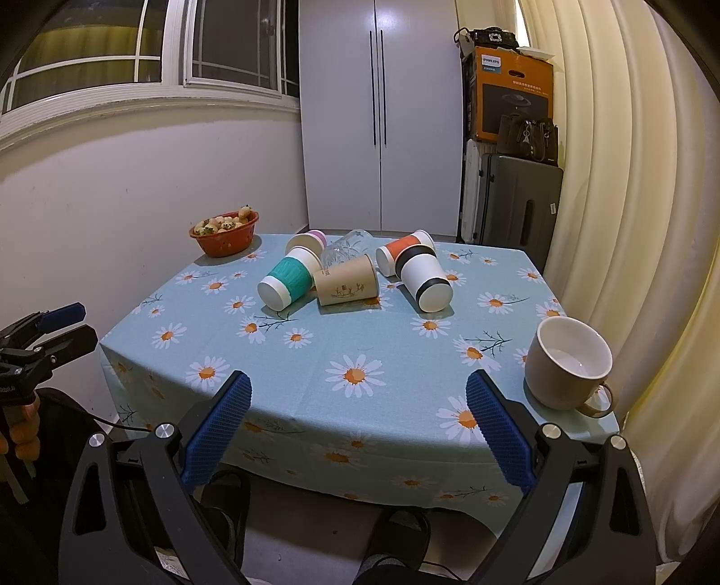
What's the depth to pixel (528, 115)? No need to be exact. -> 94 centimeters
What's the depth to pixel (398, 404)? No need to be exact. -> 27 centimeters
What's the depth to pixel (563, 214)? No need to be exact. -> 94 centimeters
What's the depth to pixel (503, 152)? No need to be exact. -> 103 centimeters
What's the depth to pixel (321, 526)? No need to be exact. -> 45 centimeters
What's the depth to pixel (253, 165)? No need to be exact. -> 119 centimeters
